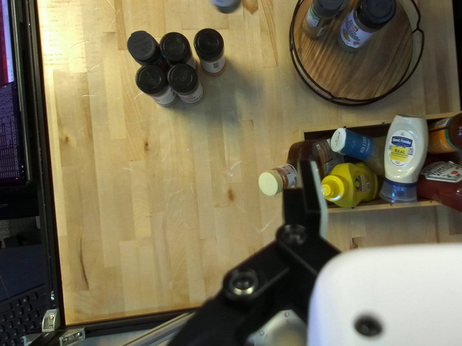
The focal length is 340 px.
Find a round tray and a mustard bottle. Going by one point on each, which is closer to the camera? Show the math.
Round tray: at (351, 78), depth ≈ 61.5 cm
Mustard bottle: at (349, 185), depth ≈ 52.2 cm
Comparison: 52.2 < 61.5
Answer: mustard bottle
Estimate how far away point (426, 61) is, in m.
0.658
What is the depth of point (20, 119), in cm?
56.8
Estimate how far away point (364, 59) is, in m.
0.618
